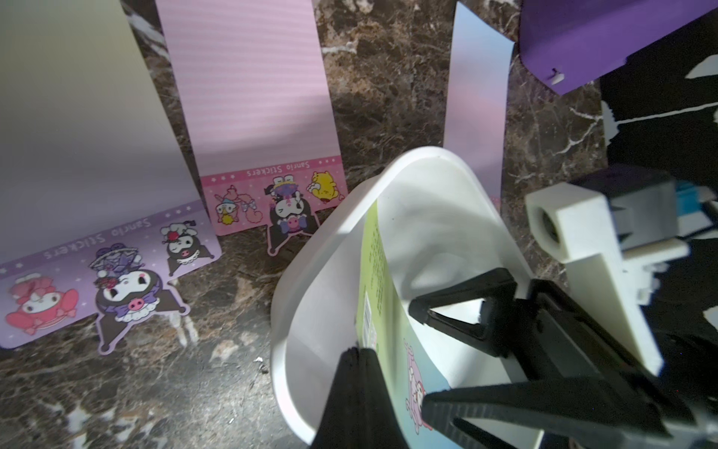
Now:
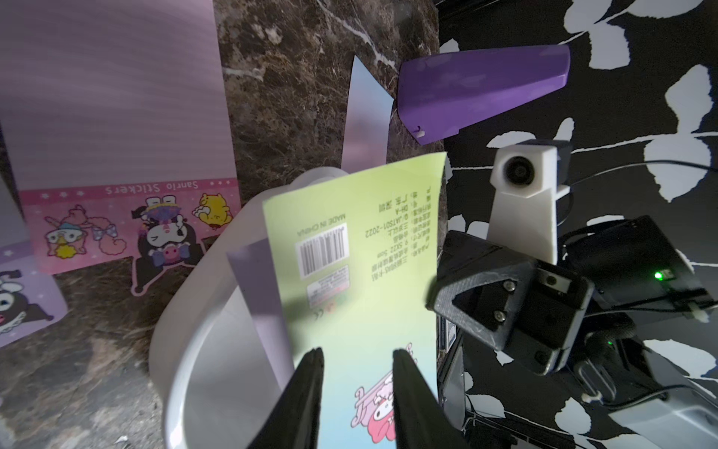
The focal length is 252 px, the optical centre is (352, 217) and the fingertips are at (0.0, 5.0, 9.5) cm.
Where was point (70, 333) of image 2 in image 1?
[224, 270]
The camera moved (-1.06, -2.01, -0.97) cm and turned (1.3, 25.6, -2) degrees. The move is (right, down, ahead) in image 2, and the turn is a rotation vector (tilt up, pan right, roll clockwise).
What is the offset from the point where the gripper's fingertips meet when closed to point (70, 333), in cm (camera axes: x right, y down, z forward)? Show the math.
Same point in image 1: (224, 270)
Lens distortion: small
Corrected for the turn = (224, 270) rotated by (-1.3, -25.6, 2) degrees = (18, 293)
Disparity in x = 18 - 70 = -52 px
Pixels from centre = 18 - 352 = -334 px
Depth = (focal length * move right - pixels from centre * move ahead) / disparity = (252 * (-1.06) - (-334) * (-0.97)) / (-52) = (-267.12 - 323.98) / (-52) = -591.1 / (-52) = 11.4 cm
Right of the camera: about -12.8 cm
Down from the camera: about 5.0 cm
From the fingertips = (right, down, depth) - fingertips = (-12.8, 5.0, 11.4) - (0.0, 5.0, 9.5) = (-12.8, 0.0, 1.9) cm
Between the fingers? no
